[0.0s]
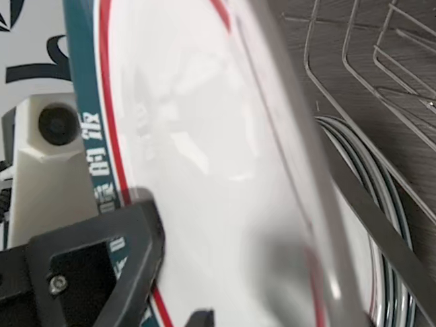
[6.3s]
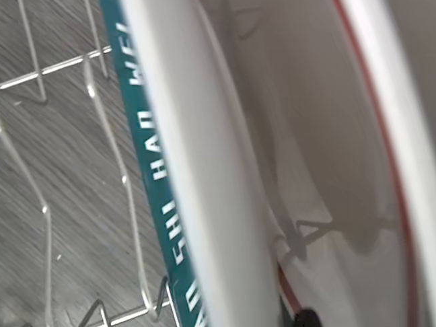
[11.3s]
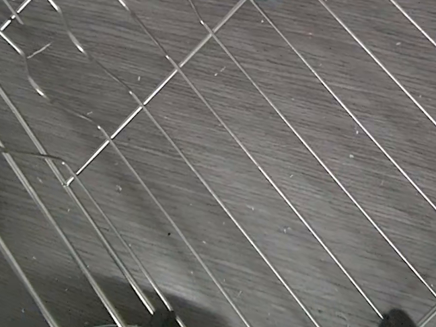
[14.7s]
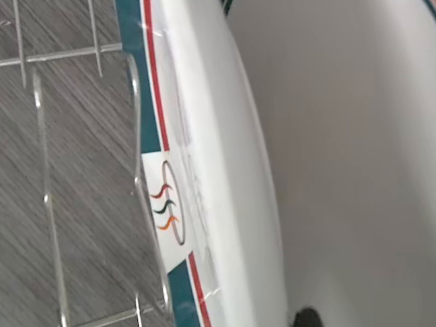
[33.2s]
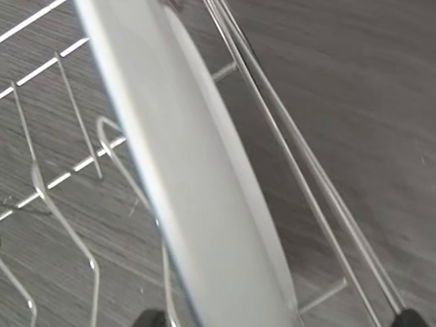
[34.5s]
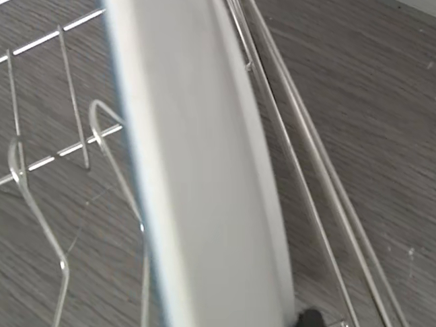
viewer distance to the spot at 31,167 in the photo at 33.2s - 11.4 inches
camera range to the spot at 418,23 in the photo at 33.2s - 8.9 inches
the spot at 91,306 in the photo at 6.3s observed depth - 9.9 inches
